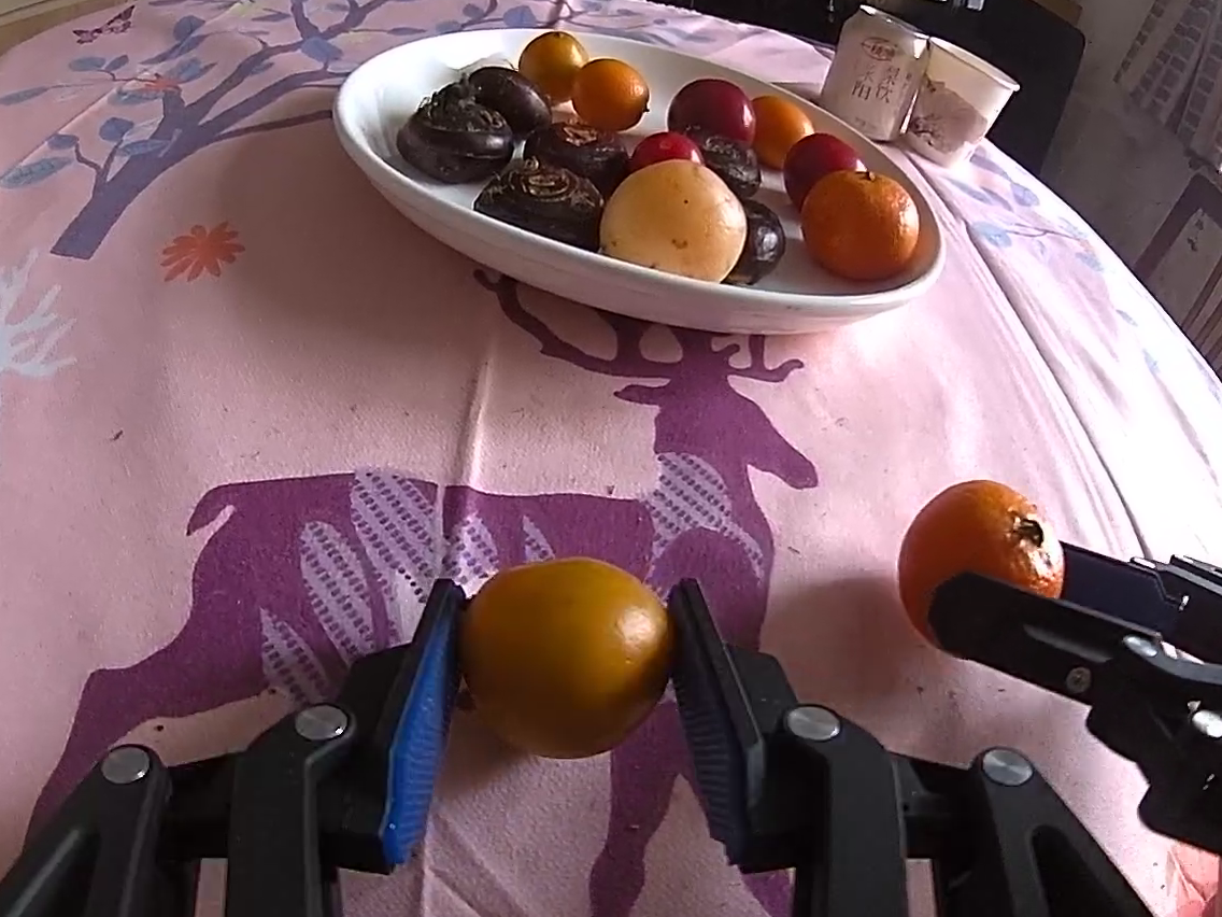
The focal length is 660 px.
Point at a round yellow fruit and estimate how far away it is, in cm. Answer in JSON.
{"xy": [563, 643], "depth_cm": 9.9}
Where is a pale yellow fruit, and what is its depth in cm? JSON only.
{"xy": [670, 215], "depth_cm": 17.3}
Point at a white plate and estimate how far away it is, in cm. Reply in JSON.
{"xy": [796, 298], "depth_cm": 16.9}
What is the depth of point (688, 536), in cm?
16.1
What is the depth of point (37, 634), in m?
0.109
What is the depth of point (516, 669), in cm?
10.0
